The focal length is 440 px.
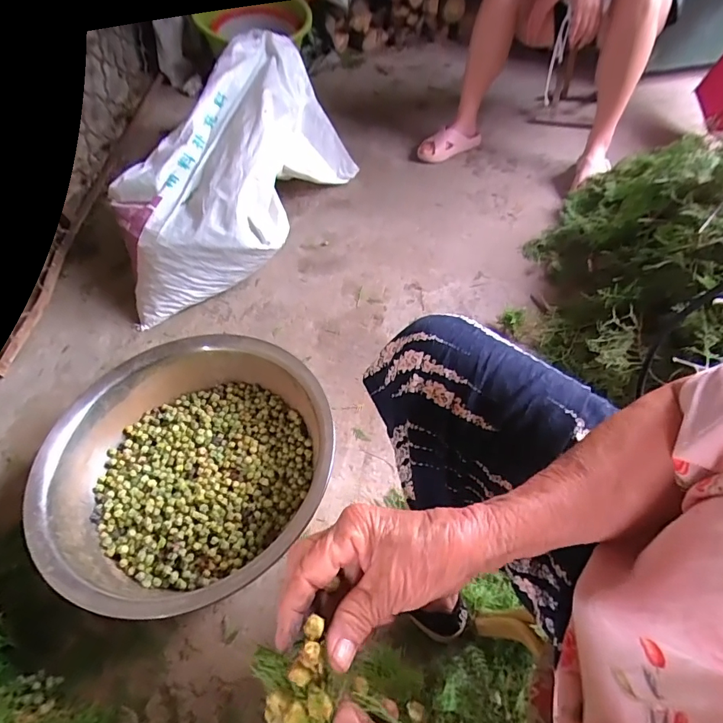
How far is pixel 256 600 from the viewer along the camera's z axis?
2.237 feet

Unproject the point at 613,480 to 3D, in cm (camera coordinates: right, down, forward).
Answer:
(16.1, 7.6, 28.0)

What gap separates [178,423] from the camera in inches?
31.67

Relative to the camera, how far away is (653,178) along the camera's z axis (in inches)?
36.57

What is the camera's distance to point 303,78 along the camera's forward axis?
118.8cm

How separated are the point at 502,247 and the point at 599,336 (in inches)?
15.12

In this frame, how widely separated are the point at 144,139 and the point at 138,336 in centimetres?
95.5

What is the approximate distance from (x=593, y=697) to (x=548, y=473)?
0.13 m

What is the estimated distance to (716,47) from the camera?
1.55 m

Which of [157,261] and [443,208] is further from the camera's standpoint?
[443,208]

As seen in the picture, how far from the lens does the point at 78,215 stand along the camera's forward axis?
1.23 meters

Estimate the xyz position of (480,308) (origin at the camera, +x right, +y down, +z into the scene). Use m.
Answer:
(0.273, -0.121, 1.003)

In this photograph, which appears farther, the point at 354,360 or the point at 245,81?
the point at 245,81

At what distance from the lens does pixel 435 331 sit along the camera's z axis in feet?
1.45

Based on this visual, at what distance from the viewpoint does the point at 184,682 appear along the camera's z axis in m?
0.62

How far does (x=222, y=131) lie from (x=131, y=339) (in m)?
0.54

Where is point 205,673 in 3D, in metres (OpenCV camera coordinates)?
(-0.223, 0.446, 0.627)

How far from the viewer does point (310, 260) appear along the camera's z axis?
113.5cm

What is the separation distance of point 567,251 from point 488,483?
2.826 ft

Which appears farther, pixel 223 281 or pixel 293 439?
pixel 223 281

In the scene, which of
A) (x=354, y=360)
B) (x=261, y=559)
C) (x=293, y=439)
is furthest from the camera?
(x=354, y=360)

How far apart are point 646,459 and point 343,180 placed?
46.81 inches

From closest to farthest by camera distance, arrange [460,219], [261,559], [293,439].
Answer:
[261,559], [293,439], [460,219]
